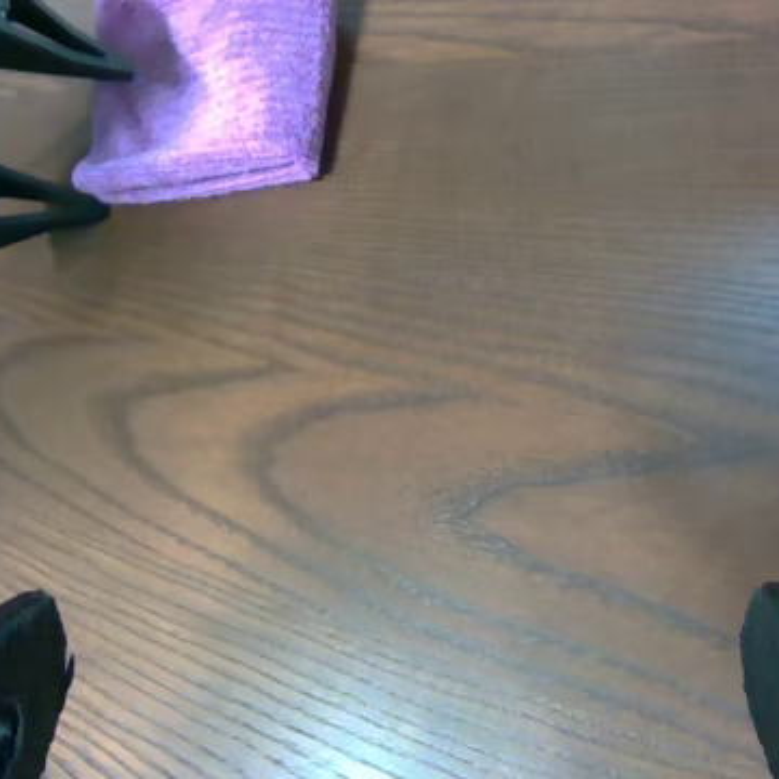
teleop check: sideways distance from claw to the lilac cloth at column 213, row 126? (Unit: inches)
left 3.8 inches
Q: Based on the wrist camera image, which vertical direction must the end effector shift to point directly at the lilac cloth?
up
From the tips of the fingers, how far forward along the approach axis is the lilac cloth? (Unit: inches)
approx. 12.4 inches
